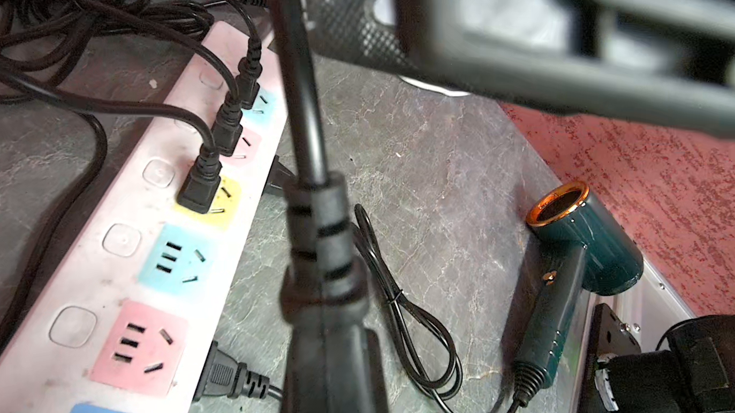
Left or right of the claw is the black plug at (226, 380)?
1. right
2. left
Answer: 2
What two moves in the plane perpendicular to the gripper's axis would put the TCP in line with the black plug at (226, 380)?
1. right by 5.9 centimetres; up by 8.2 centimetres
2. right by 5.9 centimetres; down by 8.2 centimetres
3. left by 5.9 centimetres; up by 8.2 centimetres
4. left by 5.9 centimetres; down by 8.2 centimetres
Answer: 4
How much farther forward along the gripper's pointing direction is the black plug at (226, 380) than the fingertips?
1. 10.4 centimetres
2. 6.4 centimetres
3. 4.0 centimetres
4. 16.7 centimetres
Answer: 2
